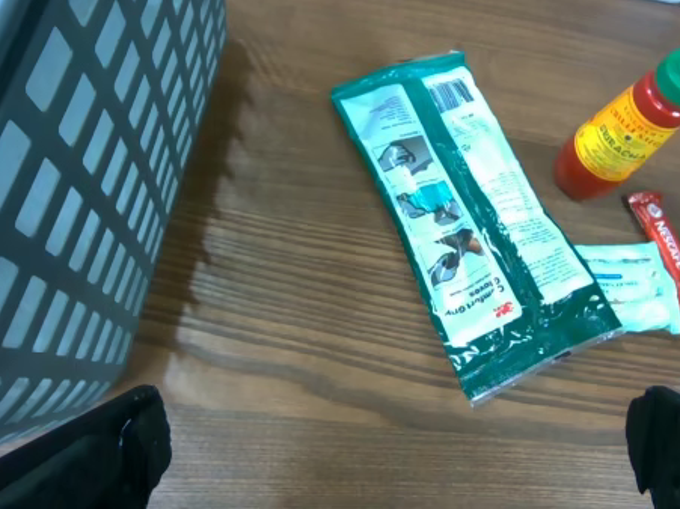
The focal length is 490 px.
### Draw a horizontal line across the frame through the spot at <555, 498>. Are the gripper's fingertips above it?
Yes.

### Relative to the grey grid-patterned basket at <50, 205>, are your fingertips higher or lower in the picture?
The fingertips are lower in the picture.

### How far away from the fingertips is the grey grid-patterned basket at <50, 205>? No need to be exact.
The grey grid-patterned basket at <50, 205> is located 17 cm from the end effector's fingertips.

